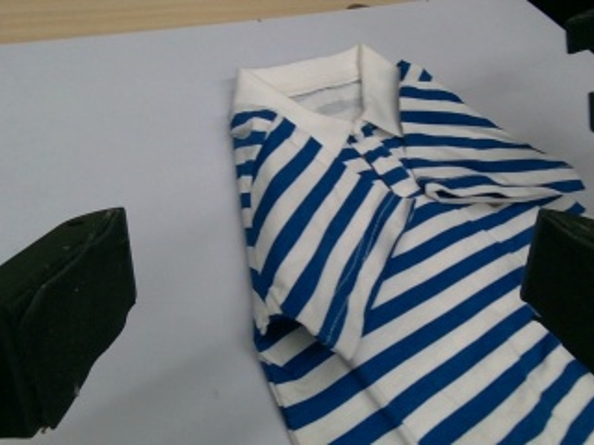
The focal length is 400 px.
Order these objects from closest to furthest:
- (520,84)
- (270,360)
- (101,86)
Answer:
(270,360) → (101,86) → (520,84)

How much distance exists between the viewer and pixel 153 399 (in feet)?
0.506

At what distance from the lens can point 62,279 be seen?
0.219ft

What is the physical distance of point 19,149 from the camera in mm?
198

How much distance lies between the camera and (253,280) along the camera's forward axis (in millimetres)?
187

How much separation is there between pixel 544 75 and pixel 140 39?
375 mm

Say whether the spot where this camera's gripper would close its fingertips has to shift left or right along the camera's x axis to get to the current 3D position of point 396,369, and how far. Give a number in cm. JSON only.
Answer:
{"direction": "right", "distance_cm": 3.5}

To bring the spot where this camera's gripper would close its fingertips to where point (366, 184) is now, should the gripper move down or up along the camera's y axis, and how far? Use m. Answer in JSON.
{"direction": "up", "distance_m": 0.030}

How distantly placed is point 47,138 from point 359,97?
0.199m

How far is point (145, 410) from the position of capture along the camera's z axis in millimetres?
152

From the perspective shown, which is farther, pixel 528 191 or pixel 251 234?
pixel 528 191

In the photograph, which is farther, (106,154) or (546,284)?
(106,154)

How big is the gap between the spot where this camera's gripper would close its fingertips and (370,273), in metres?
0.099

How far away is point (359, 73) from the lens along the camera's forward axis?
30.1cm

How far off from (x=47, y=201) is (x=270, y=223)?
104mm

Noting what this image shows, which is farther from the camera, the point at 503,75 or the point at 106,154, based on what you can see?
the point at 503,75

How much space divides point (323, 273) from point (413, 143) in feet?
0.433

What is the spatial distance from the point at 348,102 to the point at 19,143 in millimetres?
198

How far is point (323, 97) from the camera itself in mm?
276

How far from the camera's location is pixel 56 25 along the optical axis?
282mm

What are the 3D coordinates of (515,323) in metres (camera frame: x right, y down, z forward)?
(0.120, 0.056, 0.219)

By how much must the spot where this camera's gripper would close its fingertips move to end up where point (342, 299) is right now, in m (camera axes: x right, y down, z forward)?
(0.010, 0.028, 0.070)

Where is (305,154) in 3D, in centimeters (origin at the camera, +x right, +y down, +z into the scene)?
(0.5, -3.8, 22.9)

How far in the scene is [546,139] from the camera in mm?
332

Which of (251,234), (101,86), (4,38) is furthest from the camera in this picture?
(4,38)

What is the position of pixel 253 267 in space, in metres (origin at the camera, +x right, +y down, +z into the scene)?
(-0.020, 0.021, 0.189)

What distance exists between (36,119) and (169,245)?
101mm
